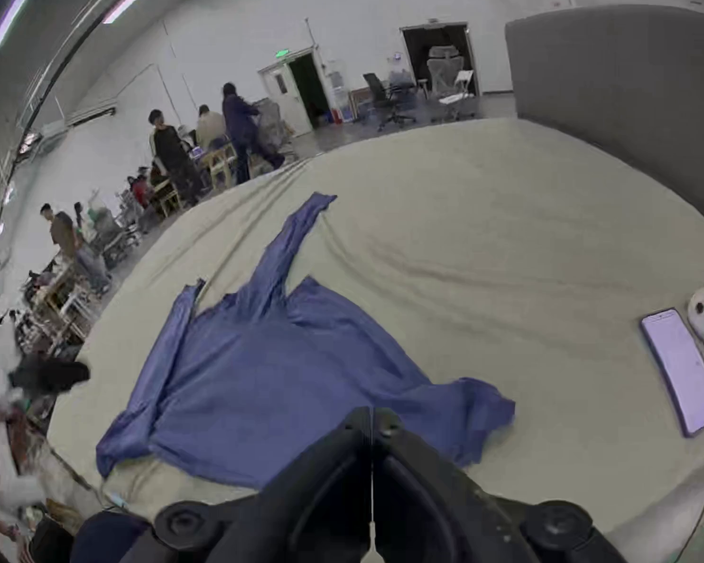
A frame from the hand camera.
Where along the depth axis is point (364, 147), counting from the camera, in mm?
=> 1109 mm.
Determine whether point (565, 470) or point (497, 309) is closer to the camera.
=> I'd say point (565, 470).
Could you work out the distance between point (364, 147) and point (497, 309), in mm?
=> Roughly 1037 mm.
How far off is point (501, 409) from whoever took this picture, in mm?
=> Maybe 209 mm.
what is distance of point (476, 137) to the camera
Give it in mm.
=> It's about 852 mm away.
What's the depth to point (467, 332), in mm?
=> The camera is 290 mm from point (467, 332).
